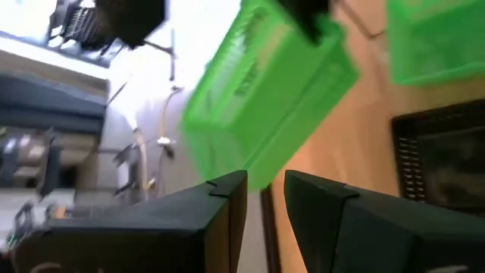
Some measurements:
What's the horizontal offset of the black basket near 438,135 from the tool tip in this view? 0.210 m right
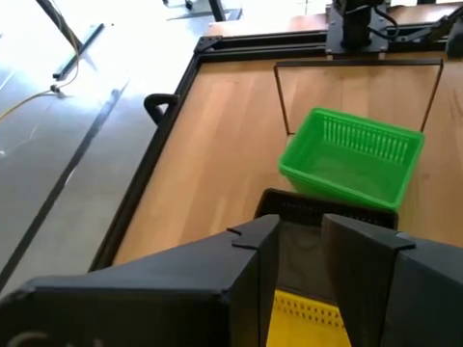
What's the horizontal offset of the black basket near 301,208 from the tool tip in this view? 0.028 m right
